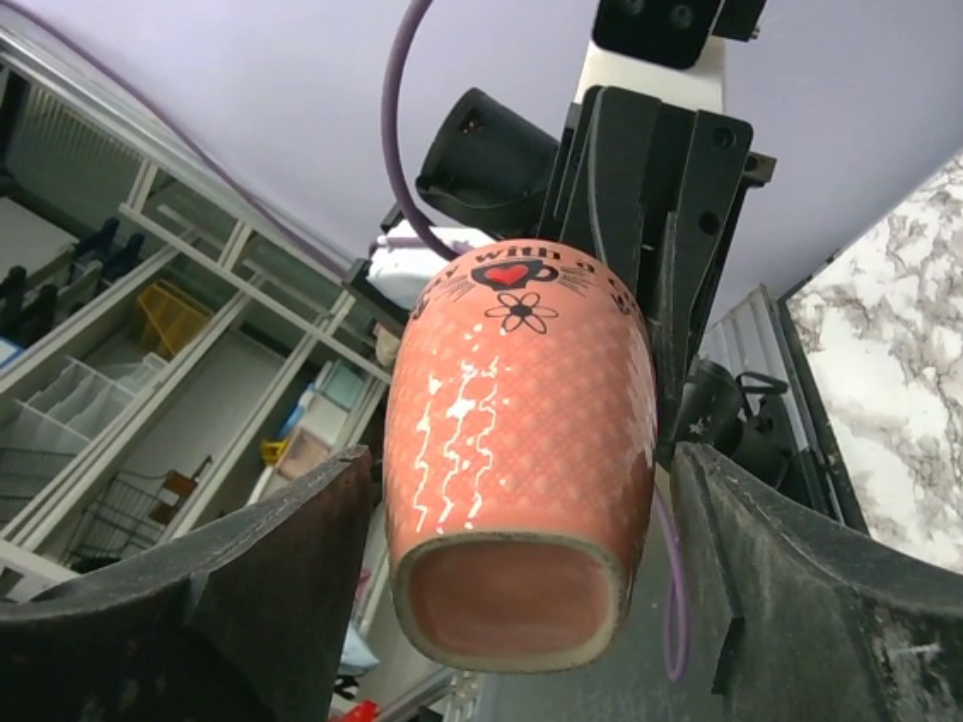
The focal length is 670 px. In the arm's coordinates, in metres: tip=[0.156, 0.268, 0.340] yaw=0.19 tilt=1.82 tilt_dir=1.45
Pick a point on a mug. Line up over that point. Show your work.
Mug: pixel (521, 436)
Going straight down, the gripper lands at: (525, 459)
Error right in the image ≈ 0.014 m
Error up in the image ≈ -0.020 m (measured in the arm's xy plane; from this camera angle, the point appears above the landing spot)
Image right, in the arm's axes = (cos(yaw), sin(yaw)) = (cos(0.19), sin(0.19)) = (0.982, 0.189)
Image up, in the arm's axes = (-sin(yaw), cos(yaw)) = (-0.189, 0.982)
Move = error right · image right + error up · image up = 0.014 · (0.982, 0.189) + (-0.020) · (-0.189, 0.982) = (0.018, -0.017) m
Goal = tip + move = (0.156, 0.268) + (0.018, -0.017) = (0.174, 0.251) m
Length of the move = √(0.018² + (-0.017)²) = 0.025 m
Lined up to begin with (within 0.02 m)? 0.025 ≥ 0.02, so no
